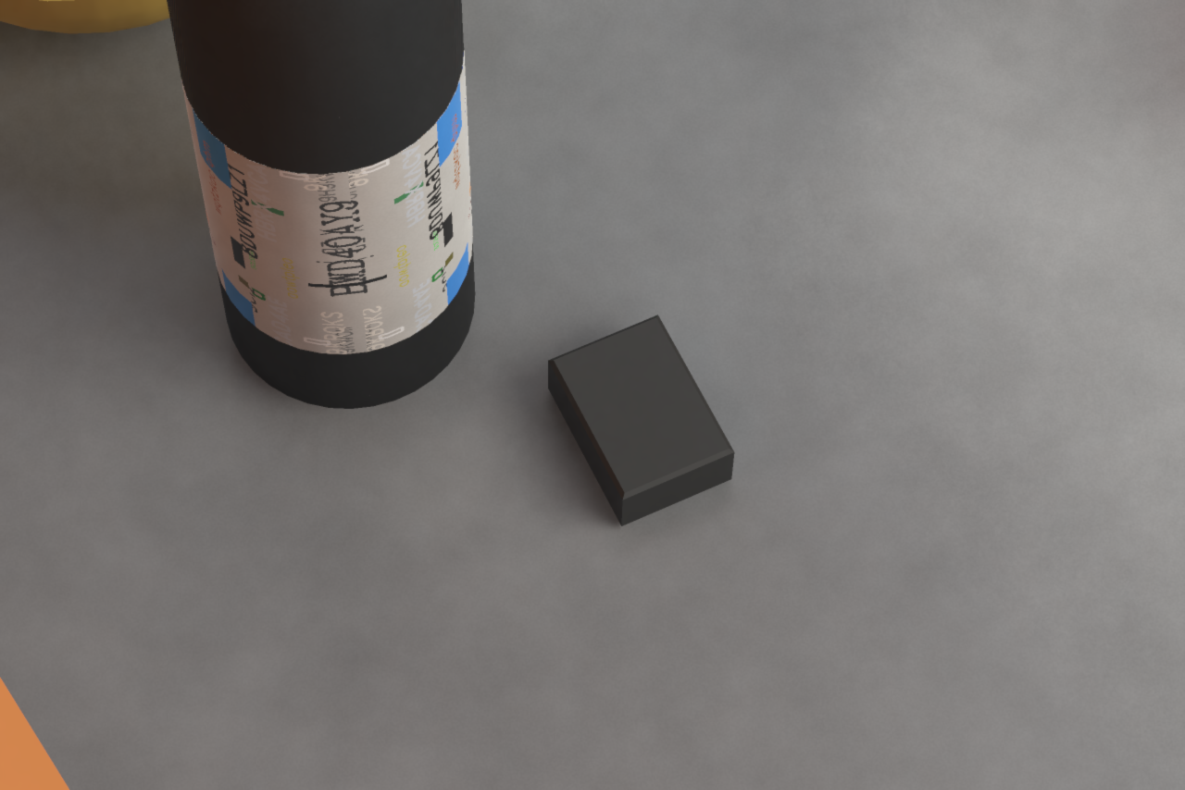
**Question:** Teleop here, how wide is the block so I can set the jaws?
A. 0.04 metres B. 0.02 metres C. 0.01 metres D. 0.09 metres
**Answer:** A

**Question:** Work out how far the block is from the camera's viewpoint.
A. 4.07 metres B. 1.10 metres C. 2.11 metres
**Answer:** B

